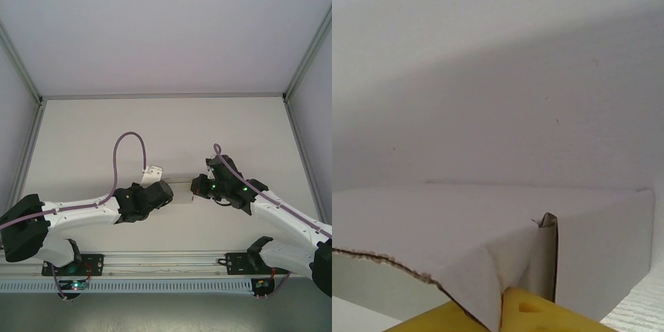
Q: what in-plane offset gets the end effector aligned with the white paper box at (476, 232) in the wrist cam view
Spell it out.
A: One centimetre to the left / two centimetres up.
